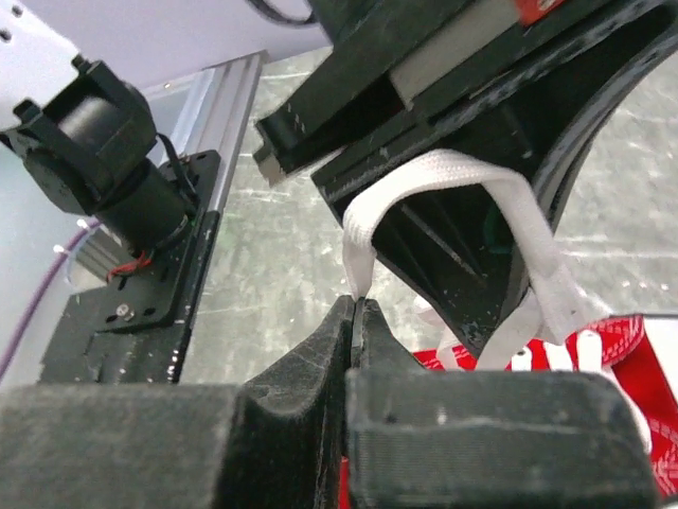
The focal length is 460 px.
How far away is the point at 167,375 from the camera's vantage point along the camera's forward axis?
329 mm

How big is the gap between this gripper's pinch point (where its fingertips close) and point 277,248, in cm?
23.1

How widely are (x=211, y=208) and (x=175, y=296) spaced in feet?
0.33

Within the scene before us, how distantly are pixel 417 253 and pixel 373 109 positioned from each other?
5.3cm

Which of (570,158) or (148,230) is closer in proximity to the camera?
(570,158)

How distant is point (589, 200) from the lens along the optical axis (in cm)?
29.6

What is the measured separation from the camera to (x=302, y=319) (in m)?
0.32

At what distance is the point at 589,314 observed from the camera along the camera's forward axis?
0.25 m

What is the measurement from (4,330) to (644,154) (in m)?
0.53

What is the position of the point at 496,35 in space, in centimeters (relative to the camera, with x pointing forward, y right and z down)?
(7.6, 2.7, -3.7)

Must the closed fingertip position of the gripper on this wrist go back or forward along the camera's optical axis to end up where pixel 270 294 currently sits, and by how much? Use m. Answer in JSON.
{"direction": "forward", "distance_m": 0.195}

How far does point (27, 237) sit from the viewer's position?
50.2 cm

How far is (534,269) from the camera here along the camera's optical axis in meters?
0.11

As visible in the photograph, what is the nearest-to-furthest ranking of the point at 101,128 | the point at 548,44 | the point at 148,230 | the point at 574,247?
1. the point at 548,44
2. the point at 574,247
3. the point at 101,128
4. the point at 148,230

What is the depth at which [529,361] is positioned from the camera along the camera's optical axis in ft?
0.66

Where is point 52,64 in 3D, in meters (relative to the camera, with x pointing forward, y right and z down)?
(0.296, -0.176, -0.117)

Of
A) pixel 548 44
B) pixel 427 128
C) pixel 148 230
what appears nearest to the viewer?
pixel 548 44

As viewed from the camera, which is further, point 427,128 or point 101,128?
point 101,128

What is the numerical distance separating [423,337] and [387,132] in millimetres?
197

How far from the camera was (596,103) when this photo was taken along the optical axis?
8.2 cm

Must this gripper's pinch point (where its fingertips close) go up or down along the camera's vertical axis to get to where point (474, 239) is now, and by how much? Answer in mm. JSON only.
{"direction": "up", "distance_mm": 22}

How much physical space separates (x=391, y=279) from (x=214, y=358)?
0.441ft

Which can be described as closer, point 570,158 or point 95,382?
point 570,158

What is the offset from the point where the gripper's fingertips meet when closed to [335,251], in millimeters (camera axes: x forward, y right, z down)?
(199, -9, -20)

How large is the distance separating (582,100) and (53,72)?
1.045 ft

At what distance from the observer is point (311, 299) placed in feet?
1.08

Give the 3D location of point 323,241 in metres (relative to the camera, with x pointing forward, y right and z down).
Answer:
(0.359, -0.011, -0.010)
